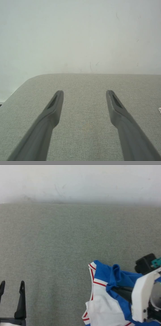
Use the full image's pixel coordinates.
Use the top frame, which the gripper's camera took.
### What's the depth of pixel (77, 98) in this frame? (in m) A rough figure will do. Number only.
0.33

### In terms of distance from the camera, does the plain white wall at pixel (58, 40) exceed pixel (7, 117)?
yep

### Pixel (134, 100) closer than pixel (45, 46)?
yep

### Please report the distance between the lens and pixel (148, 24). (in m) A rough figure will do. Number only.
0.49

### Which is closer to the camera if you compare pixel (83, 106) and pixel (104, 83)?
pixel (83, 106)

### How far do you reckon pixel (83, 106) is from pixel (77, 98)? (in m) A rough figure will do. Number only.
0.04

